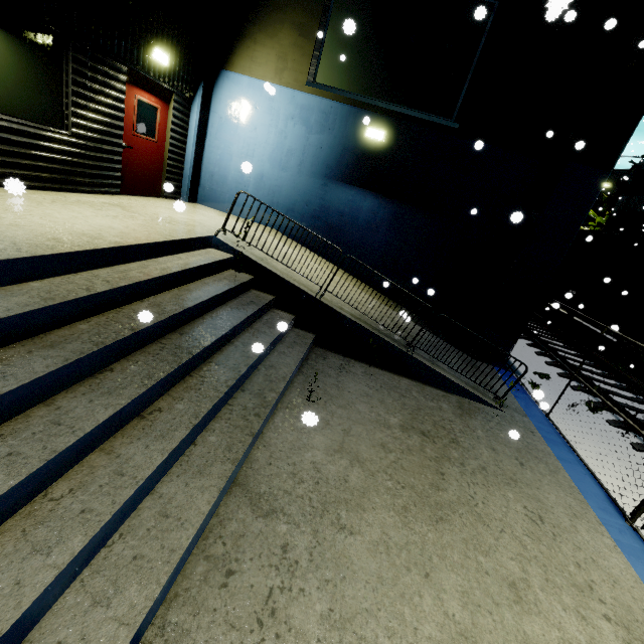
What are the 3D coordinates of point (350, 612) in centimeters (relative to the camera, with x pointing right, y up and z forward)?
(22, -223, 247)

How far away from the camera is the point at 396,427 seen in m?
4.82

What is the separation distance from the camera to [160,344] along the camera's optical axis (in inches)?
147

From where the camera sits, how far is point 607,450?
6109mm

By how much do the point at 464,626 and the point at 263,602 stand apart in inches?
65.1

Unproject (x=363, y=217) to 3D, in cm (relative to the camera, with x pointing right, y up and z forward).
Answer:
(116, 290, 898)

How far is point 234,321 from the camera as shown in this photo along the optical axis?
4.86 metres

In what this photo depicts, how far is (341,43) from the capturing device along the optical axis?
7.95 meters

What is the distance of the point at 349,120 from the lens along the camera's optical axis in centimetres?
831

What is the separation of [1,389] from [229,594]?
2.18m

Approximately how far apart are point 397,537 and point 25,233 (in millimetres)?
5089

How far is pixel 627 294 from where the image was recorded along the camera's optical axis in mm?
13203

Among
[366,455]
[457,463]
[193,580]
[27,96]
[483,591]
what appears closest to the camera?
[193,580]

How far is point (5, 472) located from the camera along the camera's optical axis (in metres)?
1.99

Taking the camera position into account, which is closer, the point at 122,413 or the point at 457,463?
the point at 122,413

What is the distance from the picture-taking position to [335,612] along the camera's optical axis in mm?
2443

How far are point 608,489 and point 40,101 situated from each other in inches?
423

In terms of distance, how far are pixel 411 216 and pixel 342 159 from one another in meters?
2.40

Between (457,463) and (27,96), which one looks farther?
(27,96)

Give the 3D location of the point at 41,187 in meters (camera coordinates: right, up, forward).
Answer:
(-4.86, 2.33, 5.58)

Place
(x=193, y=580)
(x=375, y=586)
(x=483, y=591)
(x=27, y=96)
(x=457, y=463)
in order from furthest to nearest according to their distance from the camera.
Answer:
1. (x=27, y=96)
2. (x=457, y=463)
3. (x=483, y=591)
4. (x=375, y=586)
5. (x=193, y=580)

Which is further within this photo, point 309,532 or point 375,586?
point 309,532

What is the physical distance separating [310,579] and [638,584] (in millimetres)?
3687
